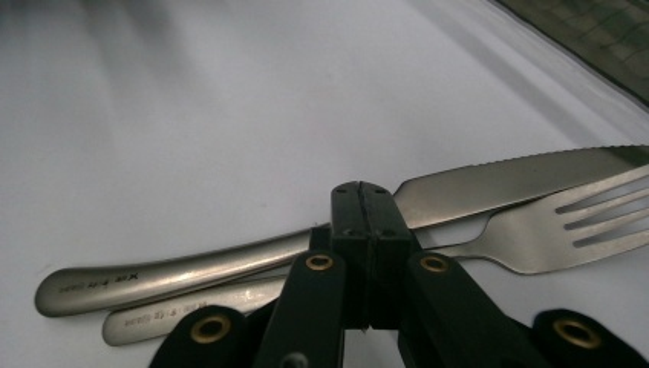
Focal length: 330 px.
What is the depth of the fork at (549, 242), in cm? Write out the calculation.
Real size ≈ 2.2 cm
Edge pixels: (537, 202), (557, 269)
Size in pixels = sqrt((557 - 537)^2 + (269 - 202)^2) = 70 px
Distance = focal length * real size / size in pixels = 330 * 2.2 / 70 = 10.4 cm
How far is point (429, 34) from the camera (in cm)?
15.8
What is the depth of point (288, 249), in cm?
11.3
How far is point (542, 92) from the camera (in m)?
0.134
